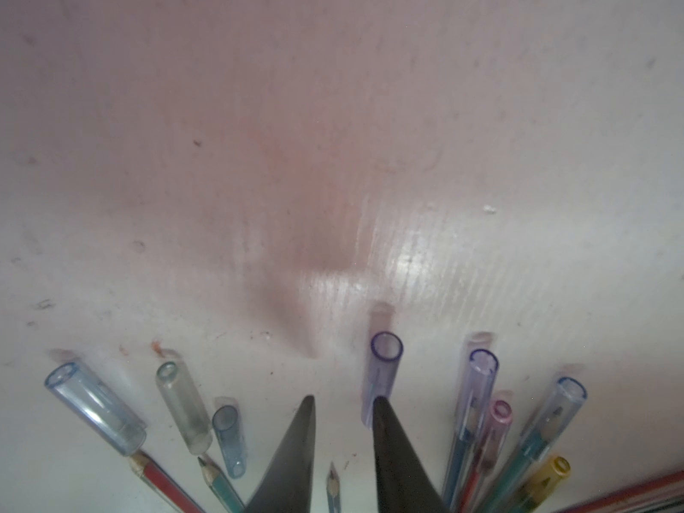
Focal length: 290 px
The camera depth at the spot at pixel x=529, y=416 is 5.1 inches.
From where the picture was taken, the spot at pixel x=2, y=352 is about 4.1 inches away.
Of the spot at pixel x=342, y=391 and the spot at pixel x=405, y=195, the more remote from the camera is the spot at pixel x=342, y=391.
The z-distance from the camera to the spot at pixel x=537, y=151 is 2.7 inches.
